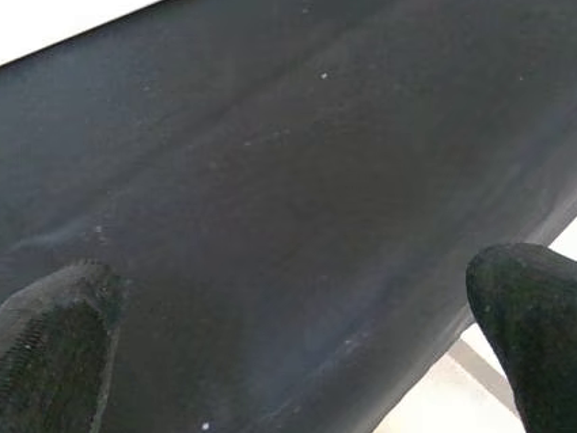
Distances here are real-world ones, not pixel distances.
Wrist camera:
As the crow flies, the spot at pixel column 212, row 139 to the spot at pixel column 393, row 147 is 5.8 centimeters.
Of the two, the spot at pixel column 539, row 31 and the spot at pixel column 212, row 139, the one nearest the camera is the spot at pixel column 212, row 139.
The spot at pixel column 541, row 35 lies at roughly 21.3 centimeters from the camera.
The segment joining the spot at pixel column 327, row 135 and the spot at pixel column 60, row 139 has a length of 8.5 centimeters.
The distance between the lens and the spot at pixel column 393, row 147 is 18.3 centimeters.
